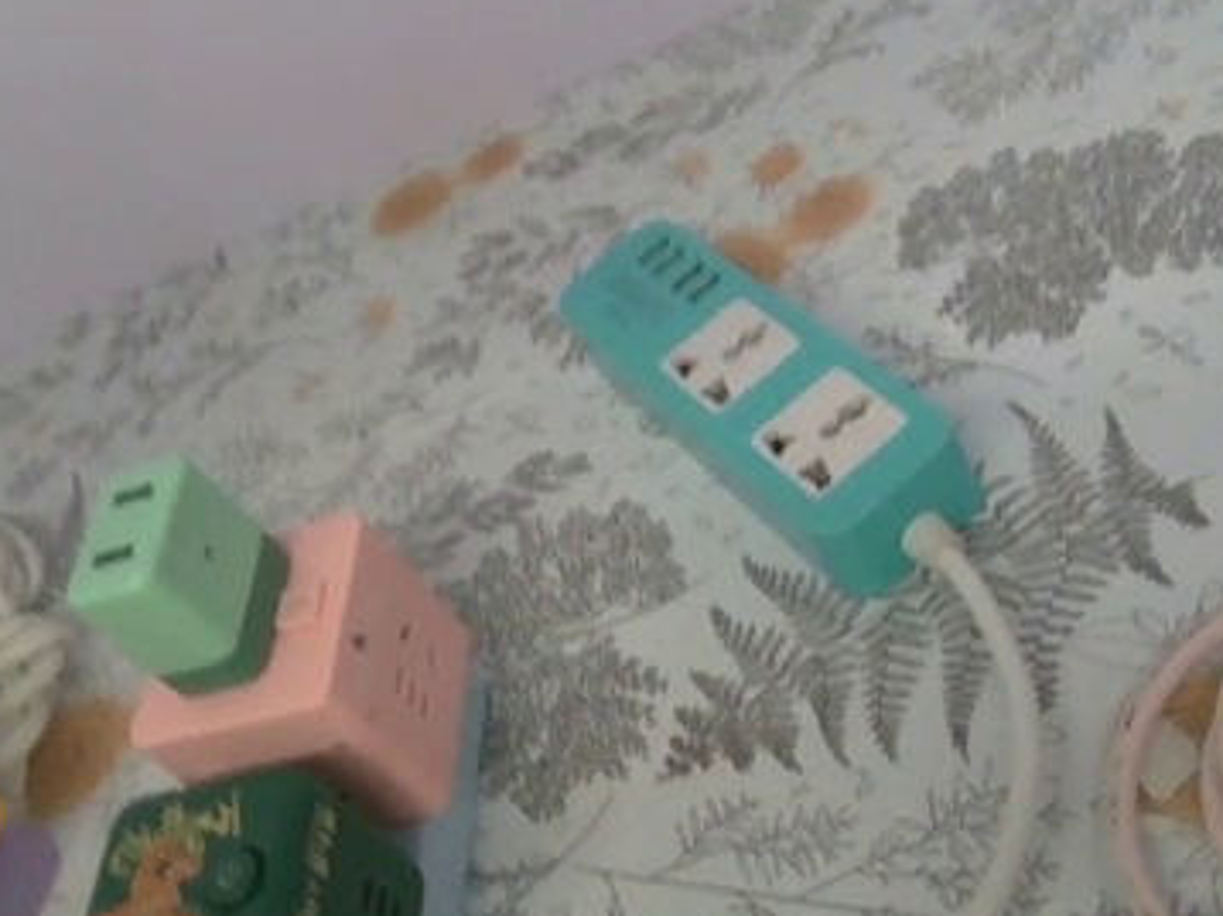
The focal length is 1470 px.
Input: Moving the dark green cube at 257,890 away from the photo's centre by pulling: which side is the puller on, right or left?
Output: Left.
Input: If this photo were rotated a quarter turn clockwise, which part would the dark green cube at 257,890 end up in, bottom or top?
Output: Top.
